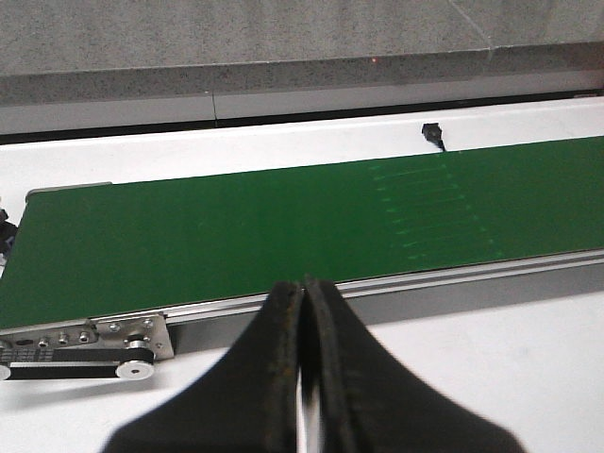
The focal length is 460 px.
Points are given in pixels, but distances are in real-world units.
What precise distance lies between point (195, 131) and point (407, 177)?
307mm

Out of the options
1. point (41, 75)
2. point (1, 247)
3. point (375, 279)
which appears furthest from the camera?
point (41, 75)

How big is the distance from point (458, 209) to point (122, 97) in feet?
1.39

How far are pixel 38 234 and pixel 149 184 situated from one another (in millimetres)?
104

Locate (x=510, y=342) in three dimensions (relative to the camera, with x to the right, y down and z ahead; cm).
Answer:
(18.4, 12.1, 41.5)

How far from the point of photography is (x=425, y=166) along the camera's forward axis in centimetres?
47.7

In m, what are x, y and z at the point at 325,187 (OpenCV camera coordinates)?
(0.022, -0.018, 0.454)

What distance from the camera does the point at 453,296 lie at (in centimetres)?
44.9

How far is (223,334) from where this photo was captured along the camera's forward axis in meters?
0.42

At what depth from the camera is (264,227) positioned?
0.41m

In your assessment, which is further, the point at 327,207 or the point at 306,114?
the point at 306,114

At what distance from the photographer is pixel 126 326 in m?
0.35

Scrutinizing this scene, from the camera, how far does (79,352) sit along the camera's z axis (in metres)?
0.34

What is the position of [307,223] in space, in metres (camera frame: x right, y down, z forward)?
(0.004, 0.016, 0.419)

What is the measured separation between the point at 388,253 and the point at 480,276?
81mm

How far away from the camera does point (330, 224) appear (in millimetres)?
419

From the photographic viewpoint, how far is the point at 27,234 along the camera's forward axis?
1.330 feet

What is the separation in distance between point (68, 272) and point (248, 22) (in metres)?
0.43

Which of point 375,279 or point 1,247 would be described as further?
point 1,247

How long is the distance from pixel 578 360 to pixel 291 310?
0.40 meters

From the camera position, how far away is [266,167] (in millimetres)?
579

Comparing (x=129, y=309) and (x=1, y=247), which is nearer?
(x=129, y=309)

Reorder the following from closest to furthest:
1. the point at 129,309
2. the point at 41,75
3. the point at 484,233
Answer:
the point at 129,309 → the point at 484,233 → the point at 41,75
